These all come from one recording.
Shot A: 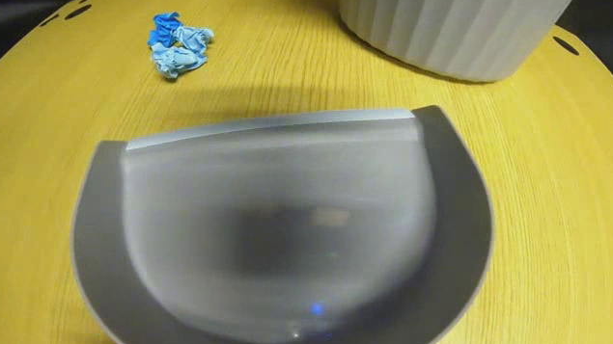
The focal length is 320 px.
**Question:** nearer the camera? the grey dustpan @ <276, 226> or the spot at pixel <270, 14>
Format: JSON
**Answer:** {"estimate": "grey dustpan @ <276, 226>"}

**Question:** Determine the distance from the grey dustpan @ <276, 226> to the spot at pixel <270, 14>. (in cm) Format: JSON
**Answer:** {"estimate_cm": 24.7}

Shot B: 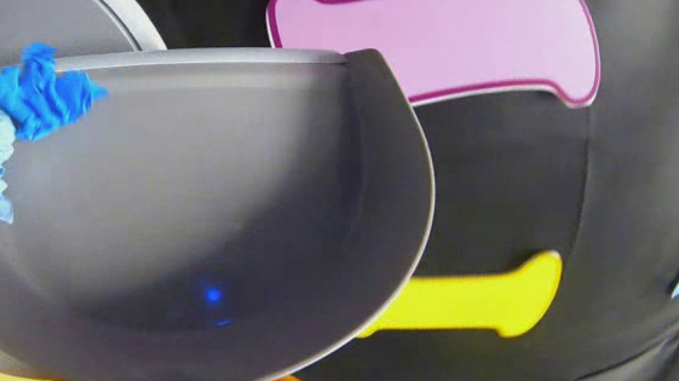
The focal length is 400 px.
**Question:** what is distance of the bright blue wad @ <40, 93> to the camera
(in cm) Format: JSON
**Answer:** {"estimate_cm": 12.5}

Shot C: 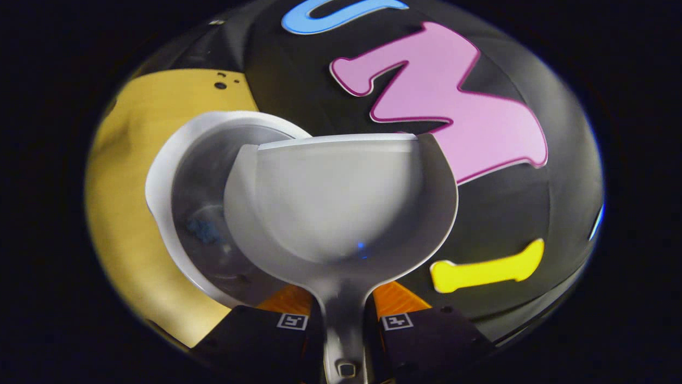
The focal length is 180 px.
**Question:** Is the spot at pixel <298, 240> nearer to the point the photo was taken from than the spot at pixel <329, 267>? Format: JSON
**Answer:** {"estimate": false}

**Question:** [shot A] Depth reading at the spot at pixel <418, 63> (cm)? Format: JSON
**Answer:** {"estimate_cm": 22.2}

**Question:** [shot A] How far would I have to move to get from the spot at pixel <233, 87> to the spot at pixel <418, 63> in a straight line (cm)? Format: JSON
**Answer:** {"estimate_cm": 14.4}

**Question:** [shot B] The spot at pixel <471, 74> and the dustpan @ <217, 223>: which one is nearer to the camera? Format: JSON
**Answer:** {"estimate": "dustpan @ <217, 223>"}

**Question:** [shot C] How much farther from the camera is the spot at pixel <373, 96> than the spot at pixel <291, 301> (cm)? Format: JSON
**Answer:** {"estimate_cm": 14.1}

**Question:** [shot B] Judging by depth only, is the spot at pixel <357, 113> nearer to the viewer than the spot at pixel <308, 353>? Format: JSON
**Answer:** {"estimate": false}

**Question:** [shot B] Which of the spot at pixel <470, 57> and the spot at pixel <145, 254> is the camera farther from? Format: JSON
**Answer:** {"estimate": "spot at pixel <470, 57>"}

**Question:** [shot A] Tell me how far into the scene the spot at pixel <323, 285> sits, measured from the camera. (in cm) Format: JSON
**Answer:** {"estimate_cm": 14.2}

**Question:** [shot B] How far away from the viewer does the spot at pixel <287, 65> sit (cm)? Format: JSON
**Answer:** {"estimate_cm": 17.6}

